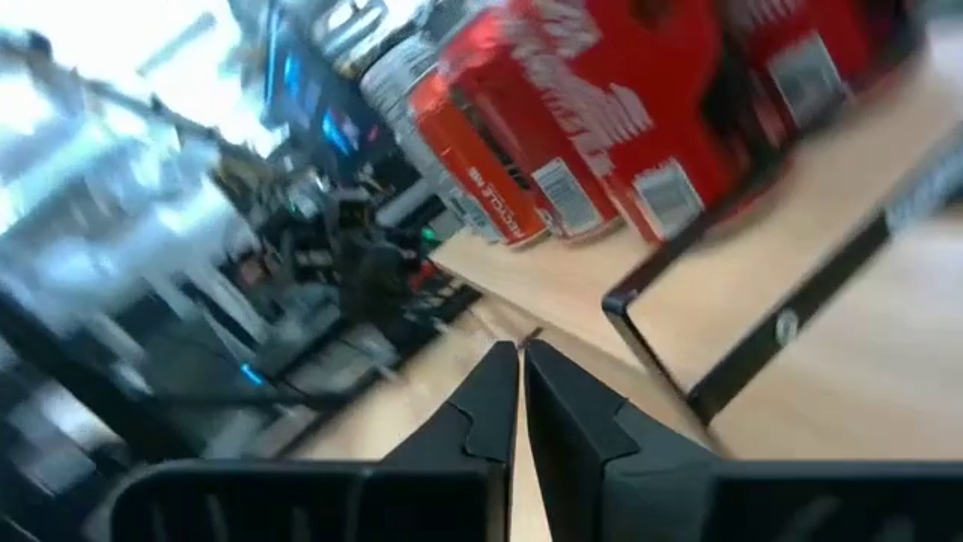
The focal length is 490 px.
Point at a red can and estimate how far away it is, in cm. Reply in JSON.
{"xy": [497, 197], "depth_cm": 30.3}
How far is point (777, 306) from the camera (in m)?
0.137
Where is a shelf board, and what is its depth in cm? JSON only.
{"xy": [858, 160], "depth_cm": 16.6}
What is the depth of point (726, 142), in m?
0.169
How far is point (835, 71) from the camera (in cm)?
17.7
